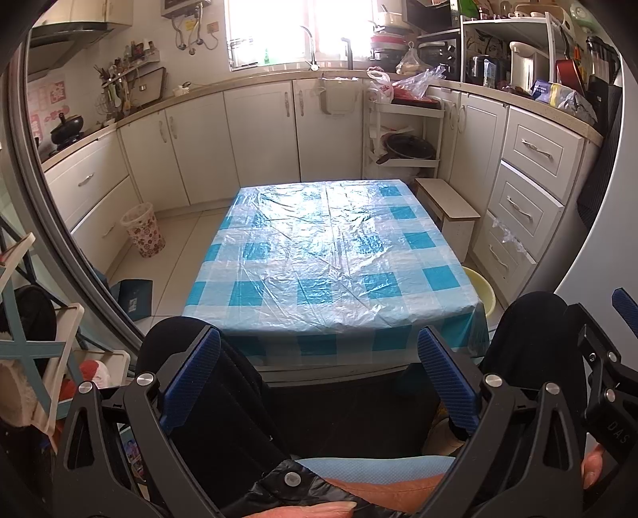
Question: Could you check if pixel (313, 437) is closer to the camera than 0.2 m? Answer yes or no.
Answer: no

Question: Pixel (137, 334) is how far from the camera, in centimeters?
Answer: I'd say 52.9 cm.

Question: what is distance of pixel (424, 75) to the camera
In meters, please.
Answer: That's 0.857 m.

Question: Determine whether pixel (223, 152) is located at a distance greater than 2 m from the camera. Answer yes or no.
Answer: no

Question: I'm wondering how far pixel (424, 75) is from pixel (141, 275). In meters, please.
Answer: Looks like 1.747 m.

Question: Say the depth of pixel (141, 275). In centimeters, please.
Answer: Pixel (141, 275) sits about 103.9 cm away.

